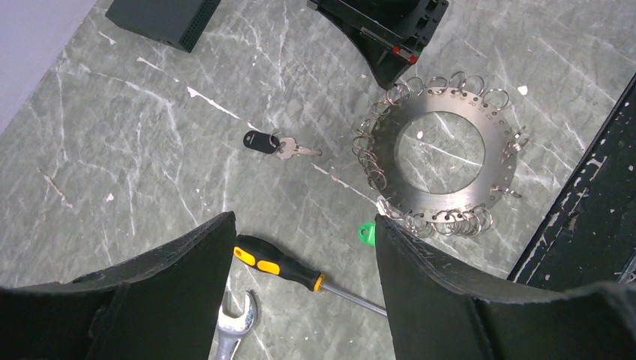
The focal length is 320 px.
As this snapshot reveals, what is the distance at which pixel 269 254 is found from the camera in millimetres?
322

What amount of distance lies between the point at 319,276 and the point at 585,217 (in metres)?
0.241

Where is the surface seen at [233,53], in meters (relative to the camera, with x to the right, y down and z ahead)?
(-0.110, -0.170, 0.426)

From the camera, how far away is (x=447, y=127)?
1.073 ft

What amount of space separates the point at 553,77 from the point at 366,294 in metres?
0.277

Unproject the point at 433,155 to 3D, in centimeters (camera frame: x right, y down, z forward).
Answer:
(11.6, -2.7, 32.5)

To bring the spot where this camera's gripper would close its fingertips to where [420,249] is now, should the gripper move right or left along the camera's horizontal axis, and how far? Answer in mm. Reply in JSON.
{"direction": "right", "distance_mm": 38}

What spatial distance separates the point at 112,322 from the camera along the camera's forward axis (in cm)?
6.0

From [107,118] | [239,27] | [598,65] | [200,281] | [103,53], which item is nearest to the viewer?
[200,281]

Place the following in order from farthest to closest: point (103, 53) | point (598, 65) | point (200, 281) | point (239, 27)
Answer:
point (103, 53) → point (239, 27) → point (598, 65) → point (200, 281)

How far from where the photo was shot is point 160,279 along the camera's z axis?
3.12 inches

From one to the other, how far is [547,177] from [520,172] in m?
0.022

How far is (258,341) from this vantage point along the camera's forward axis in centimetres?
33.0

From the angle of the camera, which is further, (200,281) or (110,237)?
(110,237)

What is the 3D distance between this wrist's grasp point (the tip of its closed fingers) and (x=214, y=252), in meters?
0.044

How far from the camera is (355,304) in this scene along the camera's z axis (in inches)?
12.31

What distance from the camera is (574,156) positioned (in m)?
0.290

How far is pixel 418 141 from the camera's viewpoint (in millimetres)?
332

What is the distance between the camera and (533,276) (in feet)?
0.909

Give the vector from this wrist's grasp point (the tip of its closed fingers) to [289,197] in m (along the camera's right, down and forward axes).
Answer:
(-0.024, 0.000, 0.207)

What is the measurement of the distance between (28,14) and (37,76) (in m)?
0.091

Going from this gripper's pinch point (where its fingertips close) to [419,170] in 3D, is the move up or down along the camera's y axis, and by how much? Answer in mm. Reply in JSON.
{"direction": "up", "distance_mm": 29}

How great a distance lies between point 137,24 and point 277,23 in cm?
21.0

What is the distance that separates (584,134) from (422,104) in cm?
14.6

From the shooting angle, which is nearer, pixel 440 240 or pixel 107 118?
pixel 440 240

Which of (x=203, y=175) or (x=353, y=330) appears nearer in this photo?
(x=353, y=330)

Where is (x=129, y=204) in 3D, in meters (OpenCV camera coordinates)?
(-0.243, 0.029, 0.416)
